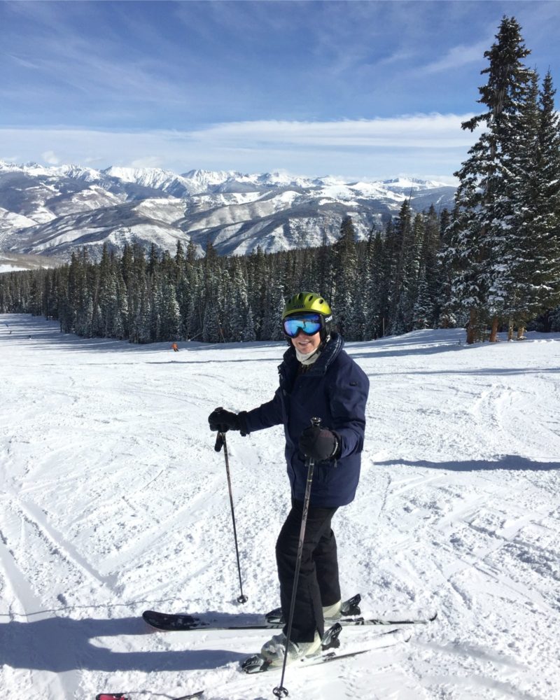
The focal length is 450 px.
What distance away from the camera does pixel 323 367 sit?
294 centimetres

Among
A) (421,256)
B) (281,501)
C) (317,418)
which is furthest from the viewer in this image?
(421,256)

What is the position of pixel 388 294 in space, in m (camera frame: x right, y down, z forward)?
(12.37, -6.32, 51.00)

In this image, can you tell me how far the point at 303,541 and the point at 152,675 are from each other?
1.43 meters

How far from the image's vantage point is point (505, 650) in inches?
125

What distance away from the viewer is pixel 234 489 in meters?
6.42

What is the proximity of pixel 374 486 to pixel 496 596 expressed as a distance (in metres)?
2.54

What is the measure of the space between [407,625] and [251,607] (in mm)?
1277

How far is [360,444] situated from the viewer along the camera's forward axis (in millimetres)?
2920

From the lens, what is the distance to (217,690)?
2.95 metres

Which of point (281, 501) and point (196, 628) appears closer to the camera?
point (196, 628)

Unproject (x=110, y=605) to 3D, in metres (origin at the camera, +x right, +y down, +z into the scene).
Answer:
(-1.47, 2.23, 3.91)

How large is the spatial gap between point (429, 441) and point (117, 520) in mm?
5304

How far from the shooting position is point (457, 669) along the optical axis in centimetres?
305

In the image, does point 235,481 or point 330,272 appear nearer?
point 235,481

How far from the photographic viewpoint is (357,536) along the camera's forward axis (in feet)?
16.2

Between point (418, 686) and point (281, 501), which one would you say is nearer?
point (418, 686)

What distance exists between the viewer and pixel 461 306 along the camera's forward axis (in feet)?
74.7

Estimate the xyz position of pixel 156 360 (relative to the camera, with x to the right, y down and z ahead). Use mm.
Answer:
(-7624, 670, 27703)

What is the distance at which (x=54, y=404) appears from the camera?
42.7 feet

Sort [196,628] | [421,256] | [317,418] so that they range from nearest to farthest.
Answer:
[317,418] → [196,628] → [421,256]

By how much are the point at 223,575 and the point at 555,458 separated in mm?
5342

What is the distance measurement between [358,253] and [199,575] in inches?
2944
